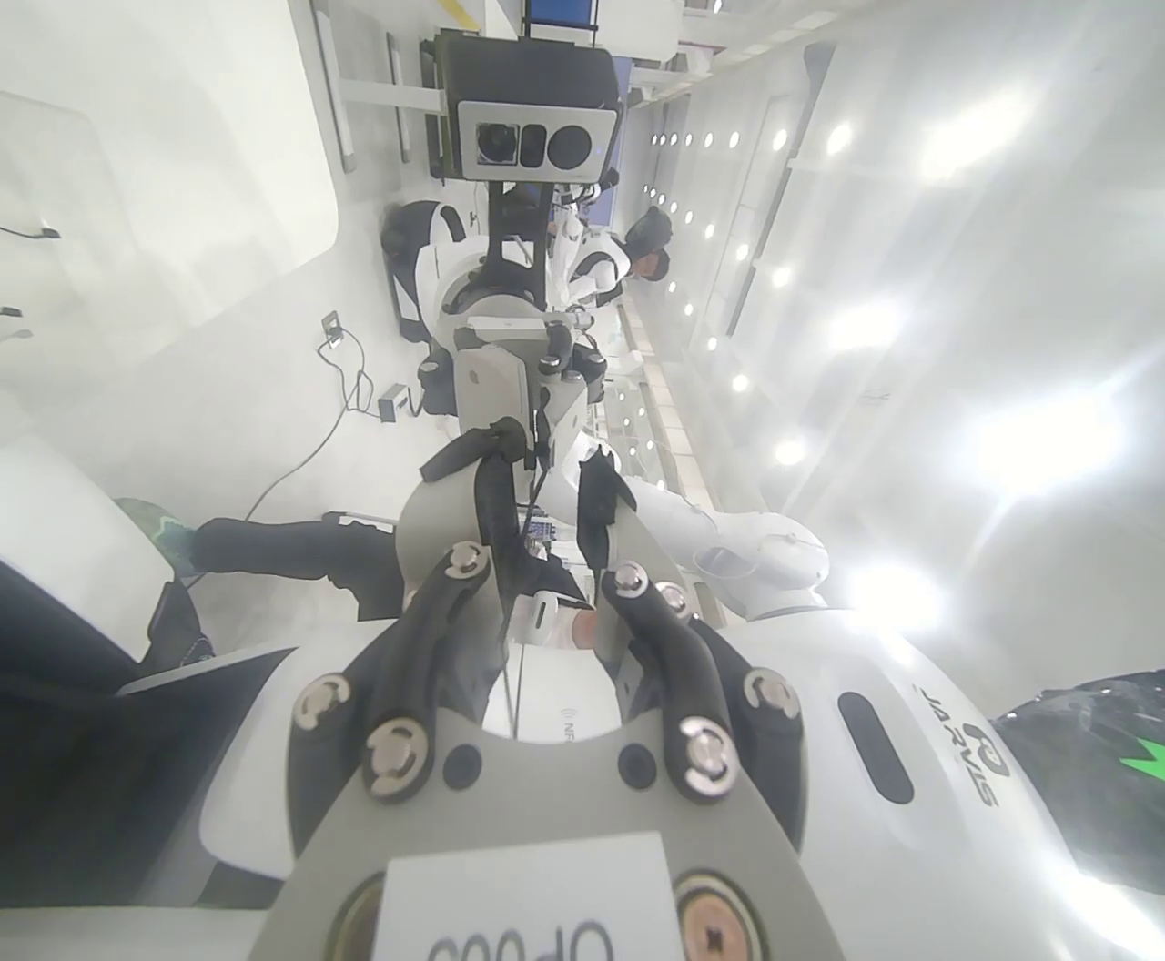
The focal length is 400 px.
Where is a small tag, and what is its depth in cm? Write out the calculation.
Pixel: (596, 899)
Edges: (384, 896), (672, 896)
Size in pixels = 672 - 384 = 288 px
True size ~ 3.2 cm
Depth = focal length * true size / size in pixels = 400 * 3.2 / 288 = 4.4 cm
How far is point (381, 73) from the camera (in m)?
1.780
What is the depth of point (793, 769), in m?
0.061
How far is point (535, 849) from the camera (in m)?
0.049
